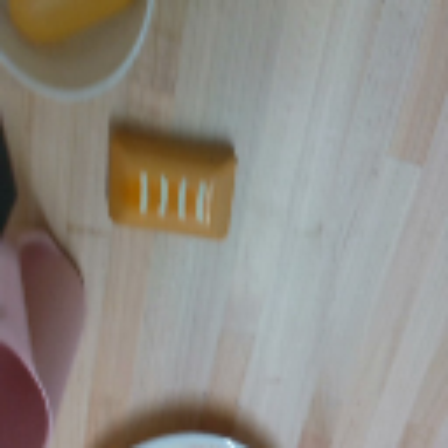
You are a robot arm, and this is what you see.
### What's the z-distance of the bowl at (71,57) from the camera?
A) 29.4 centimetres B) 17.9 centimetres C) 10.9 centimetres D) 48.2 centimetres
A) 29.4 centimetres

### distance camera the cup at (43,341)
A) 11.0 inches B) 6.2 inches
A) 11.0 inches

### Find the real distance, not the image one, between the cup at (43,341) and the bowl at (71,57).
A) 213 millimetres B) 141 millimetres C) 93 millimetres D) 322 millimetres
B) 141 millimetres

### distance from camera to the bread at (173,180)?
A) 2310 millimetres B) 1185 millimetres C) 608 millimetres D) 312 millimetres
D) 312 millimetres

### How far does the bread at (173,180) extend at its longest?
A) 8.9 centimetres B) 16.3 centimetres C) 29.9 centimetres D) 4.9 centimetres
A) 8.9 centimetres

